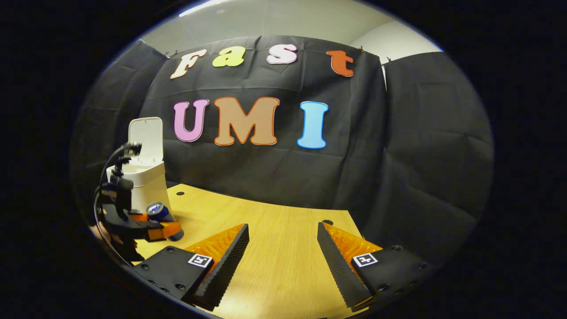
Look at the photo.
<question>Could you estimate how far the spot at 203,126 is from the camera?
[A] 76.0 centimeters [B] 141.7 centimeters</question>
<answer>A</answer>
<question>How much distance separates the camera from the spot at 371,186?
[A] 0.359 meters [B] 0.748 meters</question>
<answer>B</answer>
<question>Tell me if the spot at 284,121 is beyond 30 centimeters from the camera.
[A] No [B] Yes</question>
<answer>B</answer>
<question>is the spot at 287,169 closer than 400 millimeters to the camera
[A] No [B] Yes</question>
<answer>A</answer>
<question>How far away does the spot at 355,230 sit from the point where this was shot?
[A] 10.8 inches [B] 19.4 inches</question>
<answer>B</answer>
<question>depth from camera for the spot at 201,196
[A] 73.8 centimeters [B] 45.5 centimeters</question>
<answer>A</answer>
